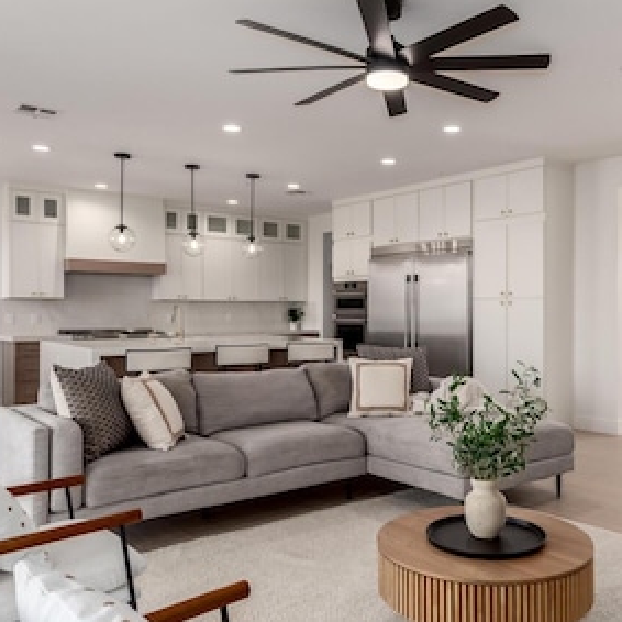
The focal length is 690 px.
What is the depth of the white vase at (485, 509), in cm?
263.5
